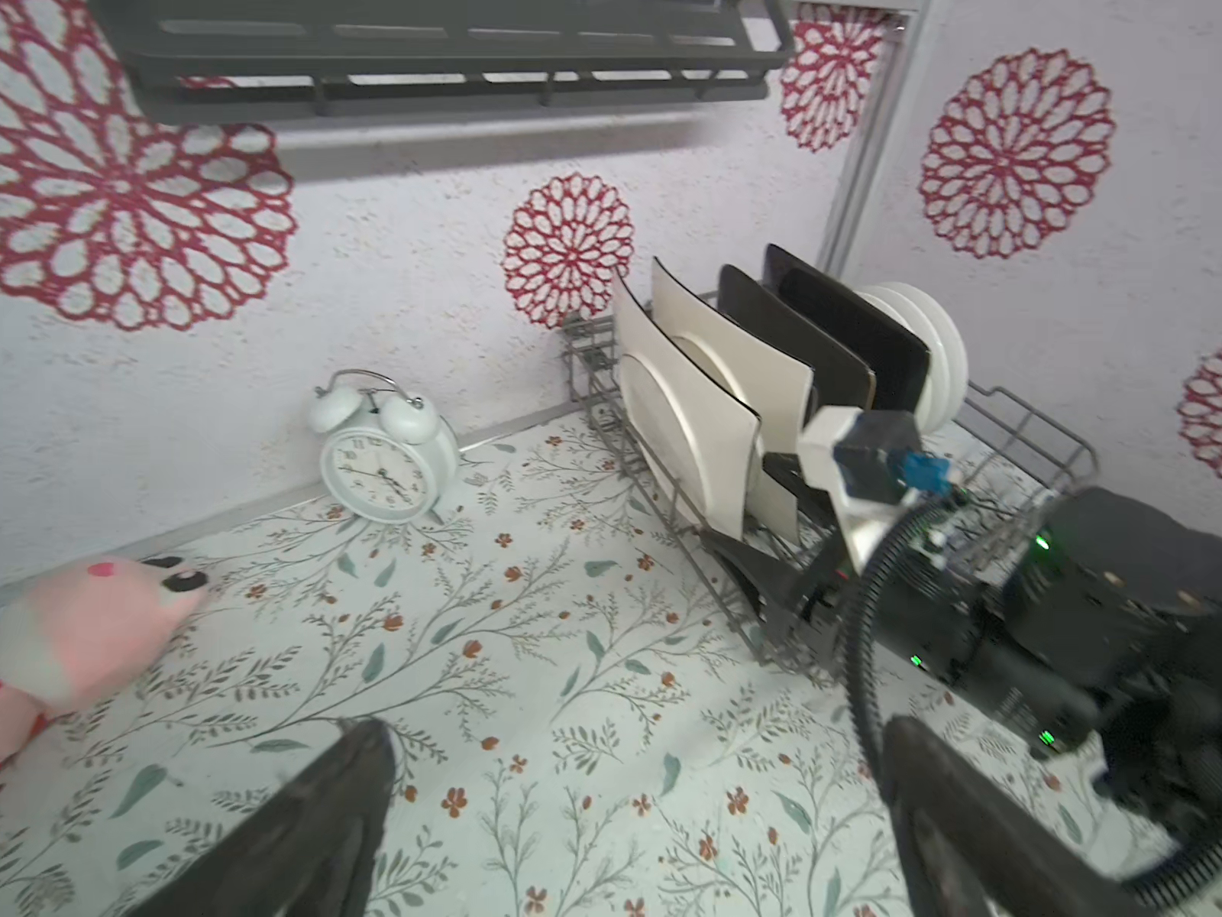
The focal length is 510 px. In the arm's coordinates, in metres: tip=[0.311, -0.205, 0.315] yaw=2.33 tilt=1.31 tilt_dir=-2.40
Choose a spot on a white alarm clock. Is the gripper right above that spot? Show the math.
White alarm clock: pixel (389, 453)
Where the gripper would land: below the picture
Error right in the picture ~ -0.206 m
Error up in the picture ~ 0.313 m
Picture right, in the arm's axes = (cos(yaw), sin(yaw)) = (cos(2.33), sin(2.33)) = (-0.688, 0.725)
Picture up, in the arm's axes = (-sin(yaw), cos(yaw)) = (-0.725, -0.688)
Move = error right * picture right + error up * picture up = -0.206 * (-0.688, 0.725) + 0.313 * (-0.725, -0.688) = (-0.085, -0.365) m
New position = tip + move = (0.311, -0.205) + (-0.085, -0.365) = (0.226, -0.570) m
Length of the move = sqrt((-0.085)**2 + (-0.365)**2) = 0.375 m
Lined up (within 0.02 m)? 0.375 >= 0.02, so no
